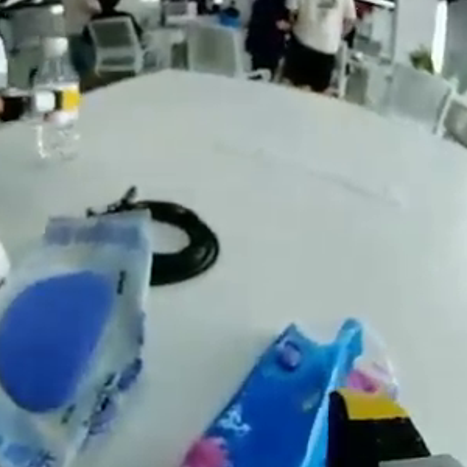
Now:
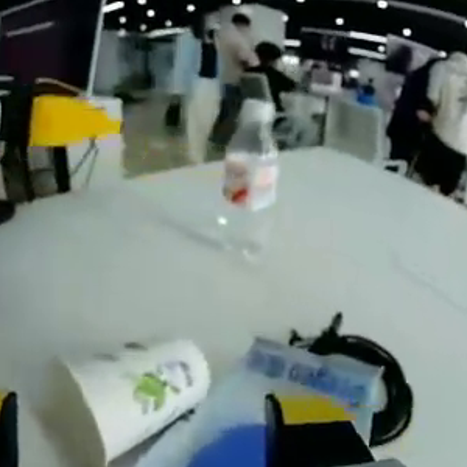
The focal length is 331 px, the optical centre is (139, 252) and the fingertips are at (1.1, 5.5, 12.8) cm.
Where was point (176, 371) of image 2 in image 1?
out of view
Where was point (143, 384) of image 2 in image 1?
out of view
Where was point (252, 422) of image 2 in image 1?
[47, 277]
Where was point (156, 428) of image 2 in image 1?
out of view
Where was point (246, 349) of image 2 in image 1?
[44, 229]
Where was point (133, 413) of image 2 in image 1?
out of view
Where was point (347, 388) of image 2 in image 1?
[122, 234]
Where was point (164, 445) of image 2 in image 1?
out of view
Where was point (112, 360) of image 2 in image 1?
out of view
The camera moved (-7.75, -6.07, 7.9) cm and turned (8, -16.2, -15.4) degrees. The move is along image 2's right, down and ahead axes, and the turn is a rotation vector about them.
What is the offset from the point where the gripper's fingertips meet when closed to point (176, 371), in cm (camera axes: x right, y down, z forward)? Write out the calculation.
Match in image 1: out of view, so can't triangulate
Estimated depth ~ 17.6 cm
Right of the camera ~ 2.1 cm
Down from the camera ~ 6.7 cm
From the fingertips = (right, down, depth) - fingertips = (2.1, 6.7, 17.6) - (1.1, 5.5, 12.8) = (1.0, 1.2, 4.8) cm
Would the fingertips close on that exact spot? no
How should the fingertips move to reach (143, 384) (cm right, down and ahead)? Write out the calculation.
Match in image 1: out of view, so can't triangulate
Estimated depth ~ 16.2 cm
Right of the camera ~ 0.2 cm
Down from the camera ~ 6.9 cm
From the fingertips = (right, down, depth) - fingertips = (0.2, 6.9, 16.2) - (1.1, 5.5, 12.8) = (-0.9, 1.4, 3.4) cm
Would the fingertips close on that exact spot? no
